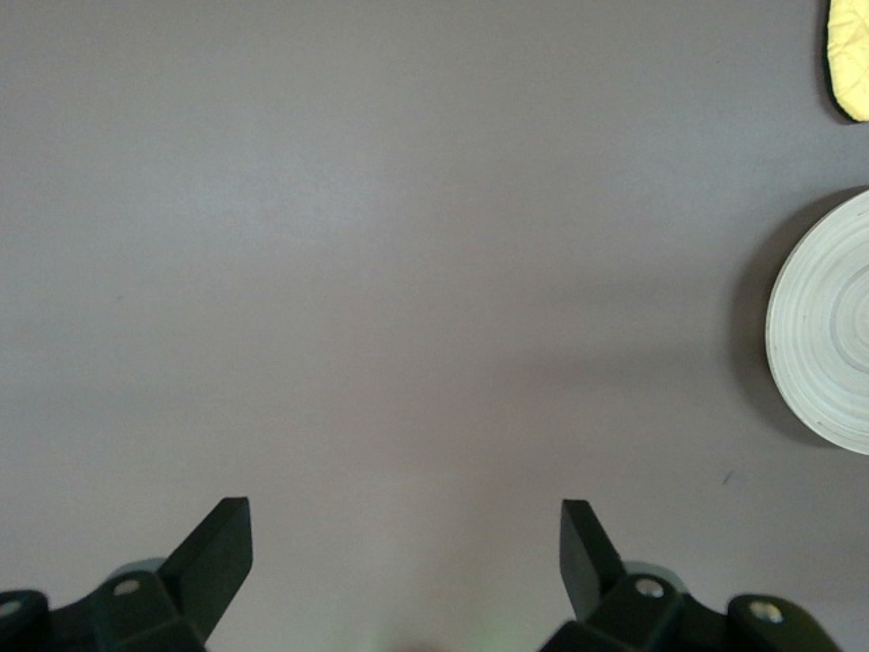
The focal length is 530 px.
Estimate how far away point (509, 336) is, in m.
0.606
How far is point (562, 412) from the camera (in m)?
0.621
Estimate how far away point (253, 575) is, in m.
0.672
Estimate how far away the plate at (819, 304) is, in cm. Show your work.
Actual span ≈ 23.7 cm
Edge pixels: (817, 223), (817, 433)
Span in the image = 433 - 223 = 210 px
Depth = focal length * actual span / span in the image = 530 * 23.7 / 210 = 59.8 cm
